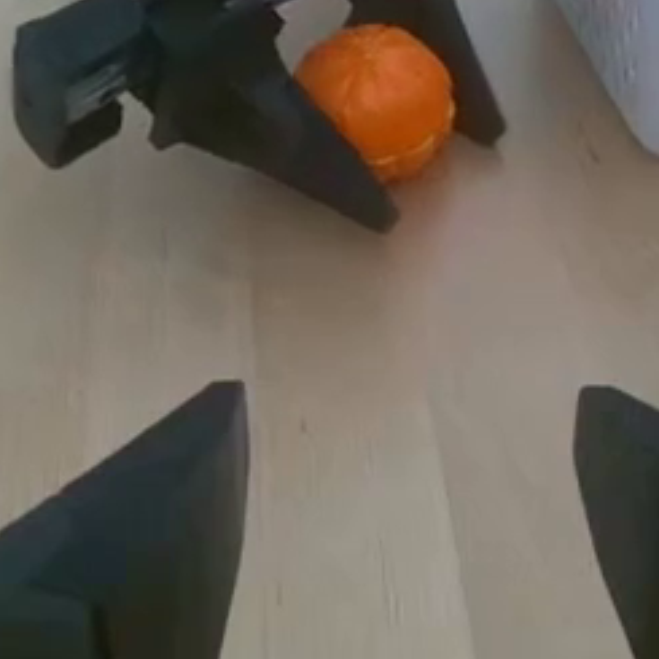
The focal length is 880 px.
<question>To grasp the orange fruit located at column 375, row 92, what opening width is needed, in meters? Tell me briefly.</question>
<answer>For the orange fruit located at column 375, row 92, the width is 0.050 m.</answer>
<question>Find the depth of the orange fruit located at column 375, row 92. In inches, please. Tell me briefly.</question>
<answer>The orange fruit located at column 375, row 92 appears at a camera distance of 10.4 in.</answer>
